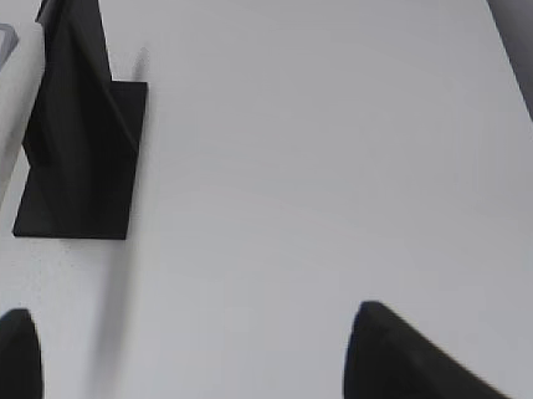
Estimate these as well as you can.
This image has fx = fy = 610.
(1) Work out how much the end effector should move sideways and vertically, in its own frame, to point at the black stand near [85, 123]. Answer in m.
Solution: left by 0.070, then down by 0.033
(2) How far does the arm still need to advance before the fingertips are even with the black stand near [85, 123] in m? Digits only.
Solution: 0.308
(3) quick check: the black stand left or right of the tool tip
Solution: left
